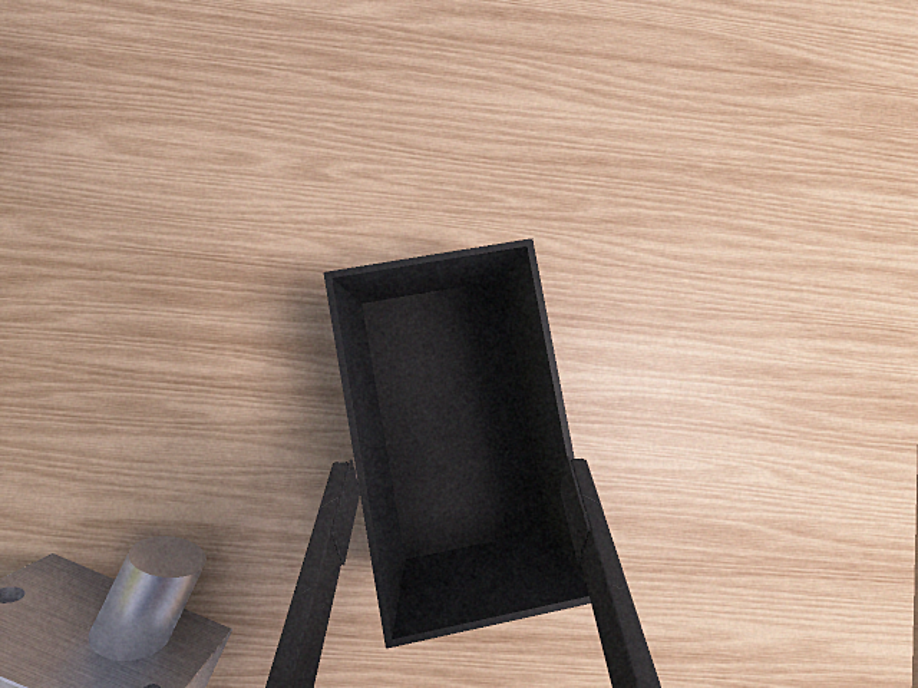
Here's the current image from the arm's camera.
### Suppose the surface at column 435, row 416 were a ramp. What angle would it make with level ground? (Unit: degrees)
Roughly 0 deg

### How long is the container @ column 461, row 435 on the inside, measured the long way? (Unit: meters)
Roughly 0.131 metres

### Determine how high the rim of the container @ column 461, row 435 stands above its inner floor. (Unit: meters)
Roughly 0.060 metres

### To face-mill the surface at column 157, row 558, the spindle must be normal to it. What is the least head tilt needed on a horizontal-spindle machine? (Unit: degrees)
Roughly 0 deg

